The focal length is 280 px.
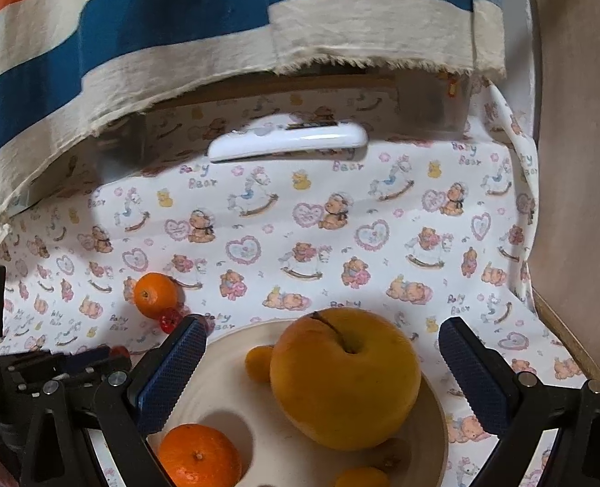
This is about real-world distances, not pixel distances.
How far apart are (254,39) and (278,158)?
12.9 cm

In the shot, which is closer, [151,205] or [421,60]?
[421,60]

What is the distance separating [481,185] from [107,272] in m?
0.450

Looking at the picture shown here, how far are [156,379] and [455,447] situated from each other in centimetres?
19.4

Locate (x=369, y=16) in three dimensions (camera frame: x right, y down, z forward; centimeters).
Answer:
(4.0, -14.2, 12.8)

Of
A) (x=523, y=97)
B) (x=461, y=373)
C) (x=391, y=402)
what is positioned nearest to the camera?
(x=461, y=373)

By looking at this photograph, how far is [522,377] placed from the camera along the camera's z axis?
56 millimetres

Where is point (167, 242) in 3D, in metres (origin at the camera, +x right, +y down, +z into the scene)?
(-0.139, -0.001, 0.271)

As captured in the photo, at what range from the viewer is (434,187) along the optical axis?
256 mm

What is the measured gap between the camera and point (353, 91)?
321 millimetres

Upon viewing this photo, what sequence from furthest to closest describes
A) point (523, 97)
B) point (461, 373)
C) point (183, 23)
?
point (523, 97), point (183, 23), point (461, 373)

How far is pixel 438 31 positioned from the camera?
0.429ft

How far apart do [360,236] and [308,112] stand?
0.168m

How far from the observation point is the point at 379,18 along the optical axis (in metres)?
0.128

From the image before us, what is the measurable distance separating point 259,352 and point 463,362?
15.2 centimetres

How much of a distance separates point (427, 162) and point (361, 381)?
0.210 metres

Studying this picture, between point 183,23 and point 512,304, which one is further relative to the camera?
point 512,304

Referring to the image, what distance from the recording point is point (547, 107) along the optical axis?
180 mm

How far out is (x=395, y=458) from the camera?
0.119 m

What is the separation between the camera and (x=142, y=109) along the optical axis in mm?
170

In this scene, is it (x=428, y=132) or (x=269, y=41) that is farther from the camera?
(x=428, y=132)

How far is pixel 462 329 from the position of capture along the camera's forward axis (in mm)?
88

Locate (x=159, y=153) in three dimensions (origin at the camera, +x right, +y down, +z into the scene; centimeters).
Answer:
(-17.5, -10.9, 30.1)
